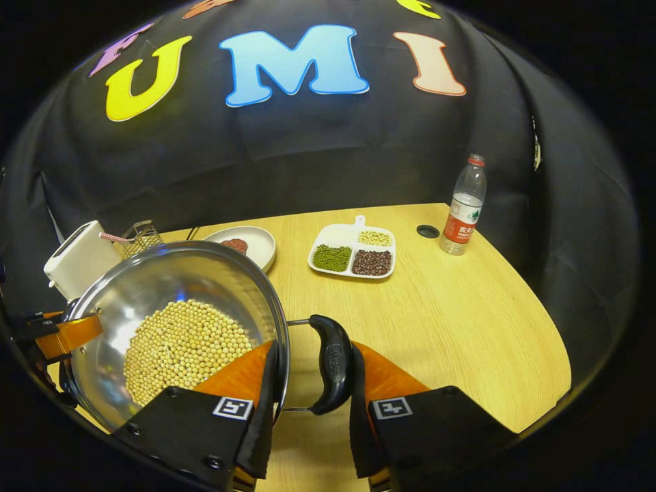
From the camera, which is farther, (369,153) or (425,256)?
(369,153)

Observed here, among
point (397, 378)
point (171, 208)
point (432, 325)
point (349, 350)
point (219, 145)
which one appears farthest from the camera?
point (171, 208)

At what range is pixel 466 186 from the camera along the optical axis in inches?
13.02

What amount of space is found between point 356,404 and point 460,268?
0.392 meters

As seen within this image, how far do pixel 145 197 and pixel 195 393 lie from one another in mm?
732

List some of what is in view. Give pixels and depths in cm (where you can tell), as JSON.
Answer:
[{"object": "water bottle", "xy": [463, 204]}, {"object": "divided bean tray", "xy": [354, 249], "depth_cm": 42.2}, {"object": "pot", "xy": [173, 280], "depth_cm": 21.1}]

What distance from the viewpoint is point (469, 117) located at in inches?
17.70

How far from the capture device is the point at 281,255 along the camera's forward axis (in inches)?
17.70

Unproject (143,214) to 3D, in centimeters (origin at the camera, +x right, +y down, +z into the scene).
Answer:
(-61.2, -12.8, 53.9)

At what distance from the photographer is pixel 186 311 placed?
0.201 m

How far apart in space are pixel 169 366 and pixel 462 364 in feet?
1.140

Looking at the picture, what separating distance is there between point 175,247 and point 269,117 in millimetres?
439

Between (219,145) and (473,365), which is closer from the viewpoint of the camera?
(473,365)

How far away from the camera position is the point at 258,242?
47.8 cm

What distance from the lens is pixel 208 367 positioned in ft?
0.489

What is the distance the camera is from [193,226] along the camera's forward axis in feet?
1.991

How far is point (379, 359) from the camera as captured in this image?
0.108 m

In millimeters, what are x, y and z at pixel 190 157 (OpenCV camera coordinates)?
(-369, -279, 469)
